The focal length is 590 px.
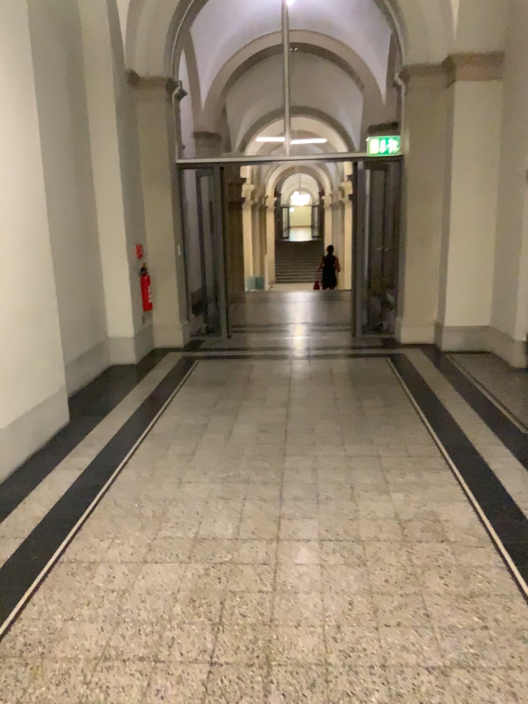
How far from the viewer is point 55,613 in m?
2.34

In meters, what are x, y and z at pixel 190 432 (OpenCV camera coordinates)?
(-0.52, 0.63, 4.23)

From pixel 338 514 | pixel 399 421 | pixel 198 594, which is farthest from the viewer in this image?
pixel 399 421

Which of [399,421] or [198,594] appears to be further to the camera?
[399,421]

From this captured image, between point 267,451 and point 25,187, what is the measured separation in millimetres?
2302

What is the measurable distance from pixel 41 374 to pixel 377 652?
2.85 metres

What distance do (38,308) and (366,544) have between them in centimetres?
261

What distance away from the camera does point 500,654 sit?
2.05 m

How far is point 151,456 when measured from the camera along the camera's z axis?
382 centimetres

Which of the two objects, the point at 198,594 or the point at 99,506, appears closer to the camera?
the point at 198,594

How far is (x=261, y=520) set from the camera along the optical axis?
9.87ft

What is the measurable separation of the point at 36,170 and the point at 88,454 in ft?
6.18

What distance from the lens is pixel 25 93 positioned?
12.3 ft

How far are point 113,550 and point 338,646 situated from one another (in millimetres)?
1170

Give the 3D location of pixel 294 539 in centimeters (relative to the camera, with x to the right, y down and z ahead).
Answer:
(15, 93, 282)

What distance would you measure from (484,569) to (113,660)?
155cm

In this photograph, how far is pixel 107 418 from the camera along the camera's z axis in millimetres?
4570

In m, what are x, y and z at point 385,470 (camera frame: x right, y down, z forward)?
(0.73, 0.75, 3.53)

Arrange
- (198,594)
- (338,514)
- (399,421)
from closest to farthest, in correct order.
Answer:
(198,594) < (338,514) < (399,421)

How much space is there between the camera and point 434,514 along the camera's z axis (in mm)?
3002

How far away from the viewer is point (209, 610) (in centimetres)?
232

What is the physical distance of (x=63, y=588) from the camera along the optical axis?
2488 mm
